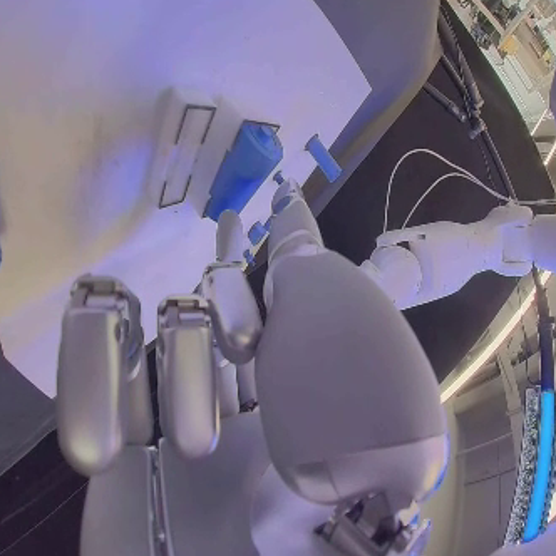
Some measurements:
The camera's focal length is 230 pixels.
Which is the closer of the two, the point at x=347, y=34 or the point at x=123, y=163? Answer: the point at x=123, y=163
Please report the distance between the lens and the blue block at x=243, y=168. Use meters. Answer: 0.127 m
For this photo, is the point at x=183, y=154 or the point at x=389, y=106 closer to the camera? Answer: the point at x=183, y=154
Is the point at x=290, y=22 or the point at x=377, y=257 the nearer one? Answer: the point at x=290, y=22
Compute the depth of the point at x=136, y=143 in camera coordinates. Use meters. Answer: 0.089 m
